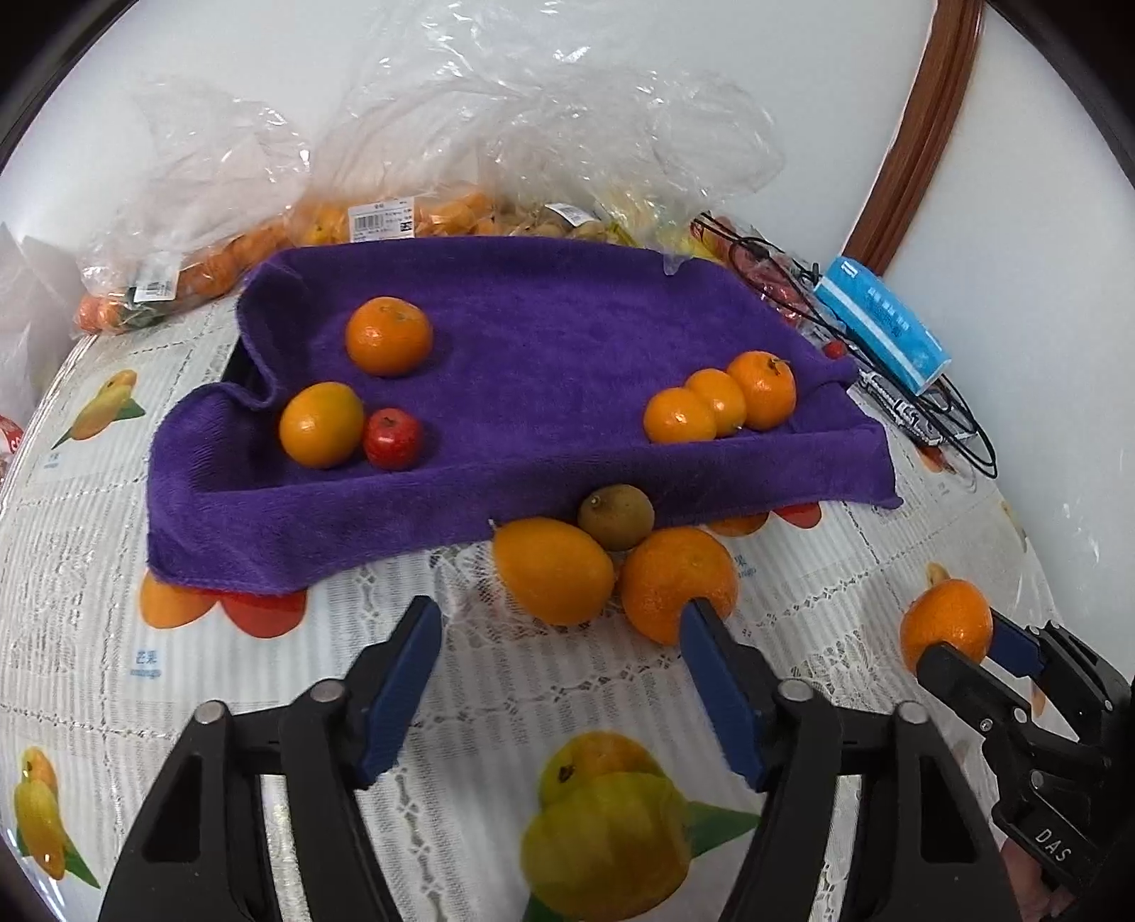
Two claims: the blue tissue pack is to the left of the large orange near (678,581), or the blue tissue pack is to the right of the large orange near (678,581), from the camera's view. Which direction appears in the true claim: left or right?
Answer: right
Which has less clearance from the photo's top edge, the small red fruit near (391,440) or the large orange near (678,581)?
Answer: the small red fruit
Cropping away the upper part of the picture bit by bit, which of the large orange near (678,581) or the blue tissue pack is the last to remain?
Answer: the large orange
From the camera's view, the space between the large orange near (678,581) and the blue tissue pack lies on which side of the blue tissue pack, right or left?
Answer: left
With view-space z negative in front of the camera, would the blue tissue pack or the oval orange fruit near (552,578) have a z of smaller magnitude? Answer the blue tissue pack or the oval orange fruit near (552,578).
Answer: the oval orange fruit
